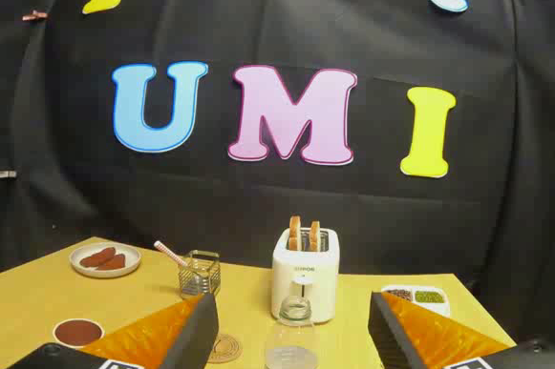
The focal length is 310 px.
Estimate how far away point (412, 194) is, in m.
0.857
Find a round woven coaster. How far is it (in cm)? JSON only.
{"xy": [227, 347], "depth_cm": 42.8}
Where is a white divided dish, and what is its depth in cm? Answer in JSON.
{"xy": [415, 288], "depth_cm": 64.5}
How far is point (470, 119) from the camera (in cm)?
84.6
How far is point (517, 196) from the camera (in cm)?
81.8
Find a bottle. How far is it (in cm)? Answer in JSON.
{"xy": [291, 359], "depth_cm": 24.5}
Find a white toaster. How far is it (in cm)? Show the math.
Pixel: (304, 269)
Edges: (272, 273), (337, 276)
Apparent size = √((337 - 272)² + (276 - 273)²) = 65 px
Actual size ≈ 11.4 cm
Depth = focal length × actual size / apparent size = 310 × 11.4 / 65 = 54.4 cm
